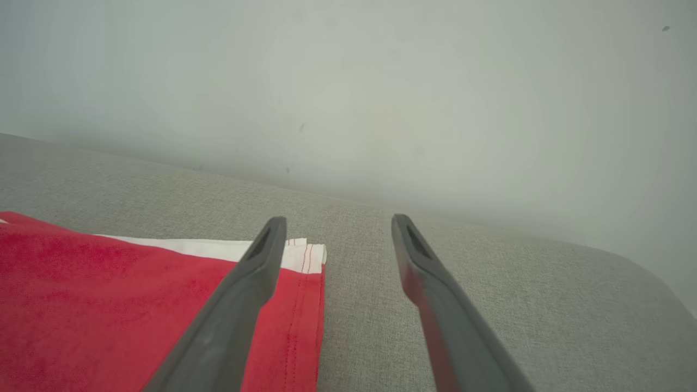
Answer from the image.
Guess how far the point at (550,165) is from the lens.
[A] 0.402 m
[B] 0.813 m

[A] 0.402 m

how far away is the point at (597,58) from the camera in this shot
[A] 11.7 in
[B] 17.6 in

[A] 11.7 in

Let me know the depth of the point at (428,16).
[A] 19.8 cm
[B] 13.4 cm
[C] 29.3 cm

[C] 29.3 cm

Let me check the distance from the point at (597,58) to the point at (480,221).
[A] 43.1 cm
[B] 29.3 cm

[B] 29.3 cm

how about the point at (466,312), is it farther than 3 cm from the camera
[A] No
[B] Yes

[B] Yes

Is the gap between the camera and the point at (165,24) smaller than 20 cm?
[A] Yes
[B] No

[B] No

